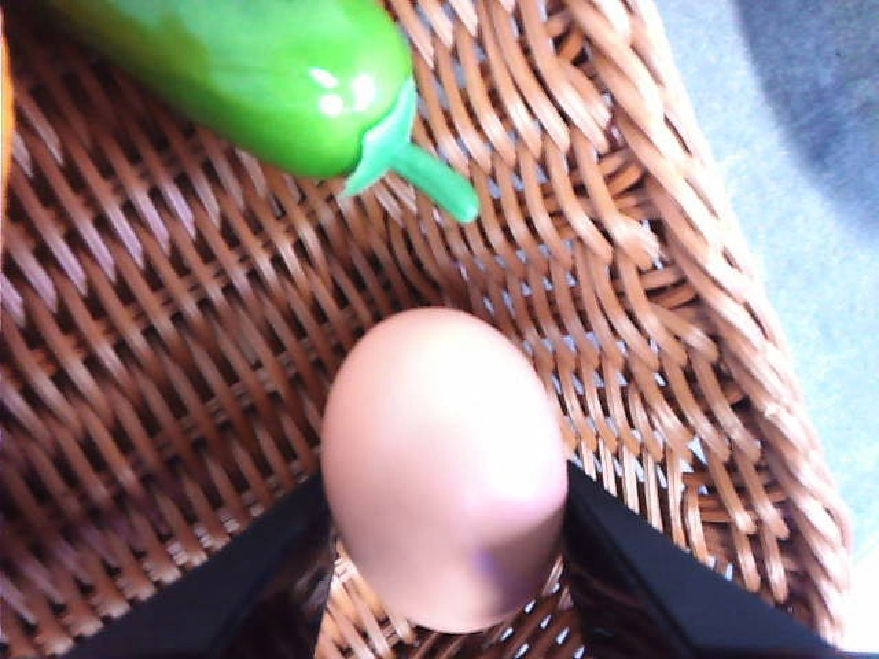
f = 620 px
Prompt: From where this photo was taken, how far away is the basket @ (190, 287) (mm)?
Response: Looks like 120 millimetres.

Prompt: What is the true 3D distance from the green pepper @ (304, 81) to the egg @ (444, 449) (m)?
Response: ~0.057 metres

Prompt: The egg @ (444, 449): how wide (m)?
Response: My estimate is 0.039 metres.

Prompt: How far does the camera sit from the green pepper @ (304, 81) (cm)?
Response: 9.0 centimetres or so.

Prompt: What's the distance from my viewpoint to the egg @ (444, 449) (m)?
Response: It's about 0.090 metres away.

